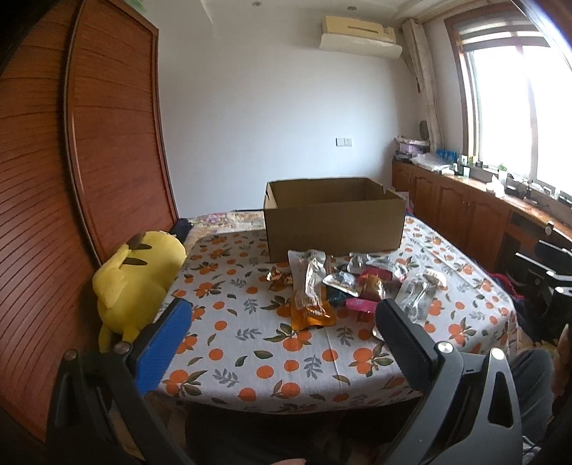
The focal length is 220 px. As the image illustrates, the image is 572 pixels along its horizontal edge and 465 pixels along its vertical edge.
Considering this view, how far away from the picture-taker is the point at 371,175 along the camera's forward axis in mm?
2239

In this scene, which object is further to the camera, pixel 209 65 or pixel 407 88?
pixel 407 88

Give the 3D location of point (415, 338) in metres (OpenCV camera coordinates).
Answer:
(0.053, 0.041, 0.070)

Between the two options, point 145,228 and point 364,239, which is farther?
point 145,228

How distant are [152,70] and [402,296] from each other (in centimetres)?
150.7

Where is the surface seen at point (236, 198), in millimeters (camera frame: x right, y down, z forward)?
(-508, -408, 2257)

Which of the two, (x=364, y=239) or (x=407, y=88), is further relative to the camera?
(x=407, y=88)

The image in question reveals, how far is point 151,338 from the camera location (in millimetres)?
70

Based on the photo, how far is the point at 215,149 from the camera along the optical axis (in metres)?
2.01

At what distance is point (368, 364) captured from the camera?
23.2 centimetres

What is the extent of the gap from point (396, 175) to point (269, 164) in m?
1.40

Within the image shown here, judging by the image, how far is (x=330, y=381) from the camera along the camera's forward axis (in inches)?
8.58

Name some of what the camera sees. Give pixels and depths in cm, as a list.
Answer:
- snacks (343, 286): 34.6 cm
- tall wooden wardrobe (107, 136): 58.1 cm
- bed cover (257, 343): 28.1 cm
- yellow plush toy (138, 275): 54.1 cm
- cardboard box (334, 222): 42.8 cm

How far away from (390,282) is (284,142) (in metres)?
1.98

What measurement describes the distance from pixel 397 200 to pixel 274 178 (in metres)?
1.89

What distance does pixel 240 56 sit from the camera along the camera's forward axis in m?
1.59

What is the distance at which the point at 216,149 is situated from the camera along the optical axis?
2015 mm

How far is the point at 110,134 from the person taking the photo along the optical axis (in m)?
0.60
